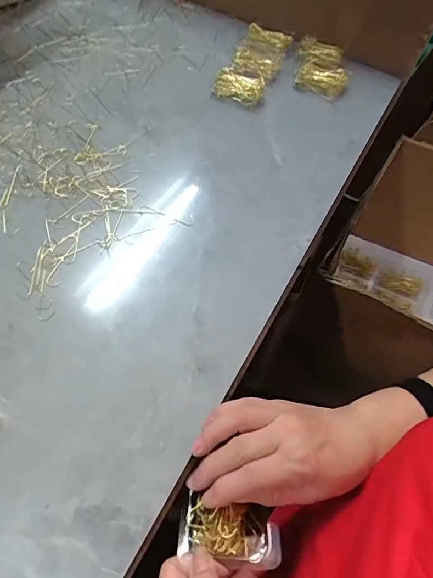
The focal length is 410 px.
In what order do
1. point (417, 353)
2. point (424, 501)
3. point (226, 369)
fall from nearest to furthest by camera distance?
1. point (424, 501)
2. point (226, 369)
3. point (417, 353)

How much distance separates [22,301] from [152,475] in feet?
0.658

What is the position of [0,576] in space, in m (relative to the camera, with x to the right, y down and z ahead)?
(-0.148, 0.196, 0.278)

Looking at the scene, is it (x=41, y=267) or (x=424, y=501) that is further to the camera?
(x=41, y=267)

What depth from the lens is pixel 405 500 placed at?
0.811 feet

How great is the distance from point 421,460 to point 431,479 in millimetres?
21

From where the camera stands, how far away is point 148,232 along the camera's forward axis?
43.5 cm

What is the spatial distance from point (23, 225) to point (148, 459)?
0.275 metres

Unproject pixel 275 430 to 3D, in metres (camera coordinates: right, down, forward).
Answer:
(0.044, 0.107, 0.311)

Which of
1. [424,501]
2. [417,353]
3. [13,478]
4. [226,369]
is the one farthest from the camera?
[417,353]

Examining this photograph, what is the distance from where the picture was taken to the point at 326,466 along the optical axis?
0.300 m

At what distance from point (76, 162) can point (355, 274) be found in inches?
23.42

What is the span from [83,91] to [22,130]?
0.105 meters

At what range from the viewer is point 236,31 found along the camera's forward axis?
669 mm

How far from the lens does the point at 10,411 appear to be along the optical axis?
32.9 centimetres

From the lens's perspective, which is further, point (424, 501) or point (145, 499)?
point (145, 499)

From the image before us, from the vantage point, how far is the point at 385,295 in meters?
0.810

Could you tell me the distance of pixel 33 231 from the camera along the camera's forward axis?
0.427 m

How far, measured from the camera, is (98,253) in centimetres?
41.8

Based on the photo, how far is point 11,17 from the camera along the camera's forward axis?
0.644 m

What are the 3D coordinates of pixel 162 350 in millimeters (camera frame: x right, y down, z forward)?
(-49, 56, 369)

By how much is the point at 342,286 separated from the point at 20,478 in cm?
39.9

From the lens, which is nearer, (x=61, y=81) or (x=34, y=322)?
(x=34, y=322)
